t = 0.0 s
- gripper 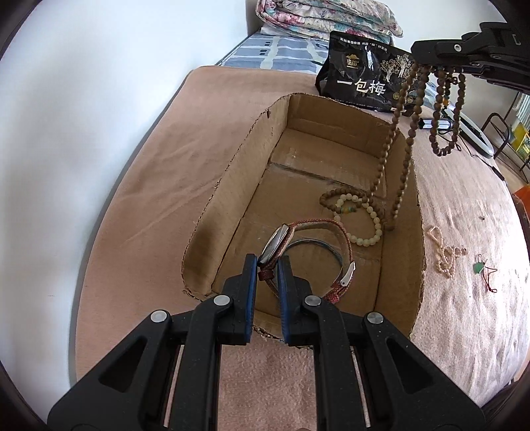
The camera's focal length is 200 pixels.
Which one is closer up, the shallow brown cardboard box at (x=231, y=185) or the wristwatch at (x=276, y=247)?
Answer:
wristwatch
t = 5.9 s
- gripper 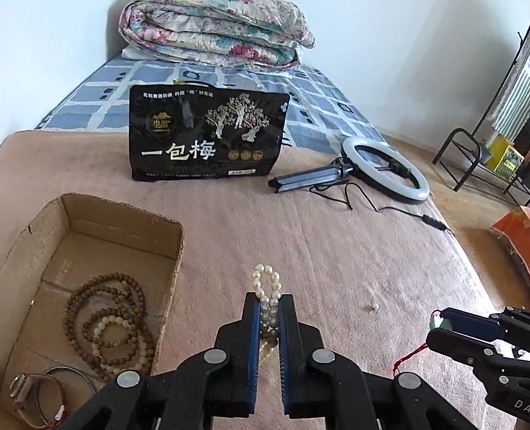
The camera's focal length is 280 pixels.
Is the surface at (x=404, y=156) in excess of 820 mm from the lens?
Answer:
yep
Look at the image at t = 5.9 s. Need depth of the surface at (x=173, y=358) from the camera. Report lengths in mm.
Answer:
235
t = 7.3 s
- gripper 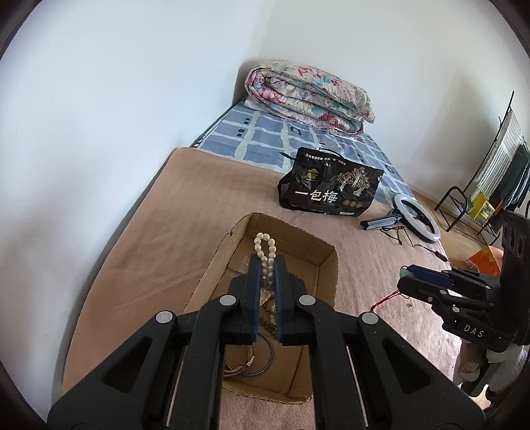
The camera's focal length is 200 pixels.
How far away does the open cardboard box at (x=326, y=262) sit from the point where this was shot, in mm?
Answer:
343
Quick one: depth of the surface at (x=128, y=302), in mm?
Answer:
221
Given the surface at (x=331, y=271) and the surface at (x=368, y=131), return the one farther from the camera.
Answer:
surface at (x=368, y=131)
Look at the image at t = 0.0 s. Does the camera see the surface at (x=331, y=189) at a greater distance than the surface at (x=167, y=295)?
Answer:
yep
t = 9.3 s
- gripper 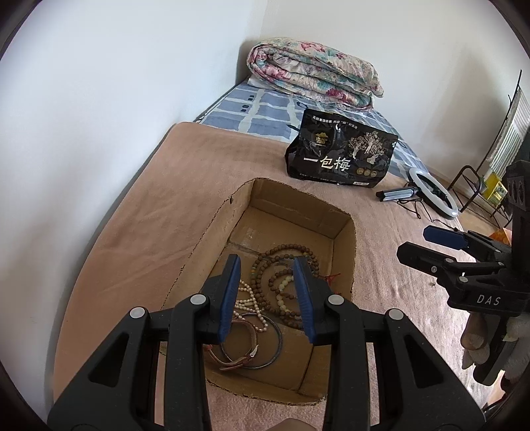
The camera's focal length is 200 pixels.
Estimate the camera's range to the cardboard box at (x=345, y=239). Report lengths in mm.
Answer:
283
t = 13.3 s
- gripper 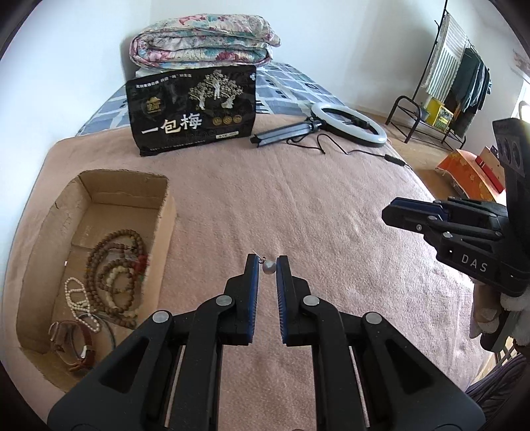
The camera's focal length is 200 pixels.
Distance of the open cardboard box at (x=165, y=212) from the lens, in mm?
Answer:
199
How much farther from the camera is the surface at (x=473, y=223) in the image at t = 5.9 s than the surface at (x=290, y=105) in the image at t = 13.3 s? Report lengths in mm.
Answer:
789
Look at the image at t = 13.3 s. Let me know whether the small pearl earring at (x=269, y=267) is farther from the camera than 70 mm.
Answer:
yep
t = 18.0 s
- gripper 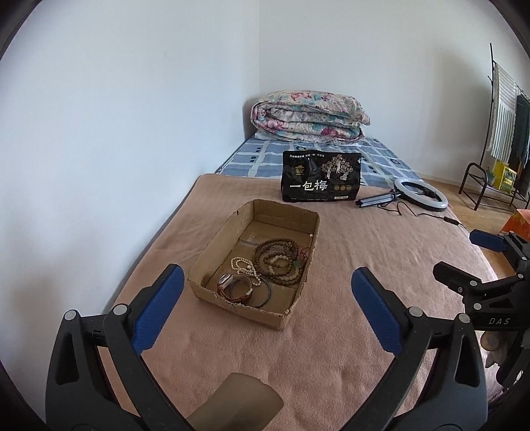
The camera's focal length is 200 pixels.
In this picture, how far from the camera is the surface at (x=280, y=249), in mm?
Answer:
423
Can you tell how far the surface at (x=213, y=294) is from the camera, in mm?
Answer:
264
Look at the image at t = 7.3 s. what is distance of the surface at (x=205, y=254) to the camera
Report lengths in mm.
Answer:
325
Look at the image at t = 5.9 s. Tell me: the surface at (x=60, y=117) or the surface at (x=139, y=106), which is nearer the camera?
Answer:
surface at (x=139, y=106)
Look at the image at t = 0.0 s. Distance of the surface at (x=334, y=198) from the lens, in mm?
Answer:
220
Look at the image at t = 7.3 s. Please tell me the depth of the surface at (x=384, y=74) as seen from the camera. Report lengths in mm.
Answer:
1127
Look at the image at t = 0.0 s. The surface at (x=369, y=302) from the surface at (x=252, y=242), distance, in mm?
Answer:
129
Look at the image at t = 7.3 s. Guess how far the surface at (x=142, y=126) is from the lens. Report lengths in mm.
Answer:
310
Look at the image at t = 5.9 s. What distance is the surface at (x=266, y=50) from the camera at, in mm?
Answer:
959
